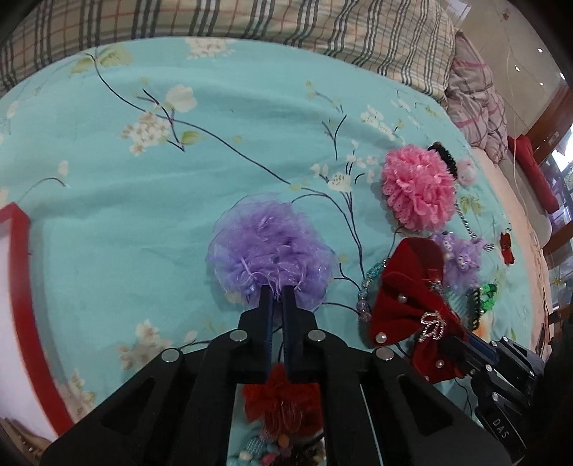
Operator: Camera distance of the fluffy purple tulle pompom at column 270, row 252? A rough figure will do. Answer "n/a" if you can't see it.
Robot: 130 millimeters
Operator: Check whether the distance from the camera to the surface at column 273, row 120 is below 400 millimeters.
Robot: yes
Operator: The surface at column 160, row 202 — depth? A rough figure will do.
Robot: 147 millimeters
Operator: Let me know the depth of the teal floral bedspread at column 150, row 200. A rough figure will do. Answer "n/a" if you can't see it.
Robot: 144 millimeters
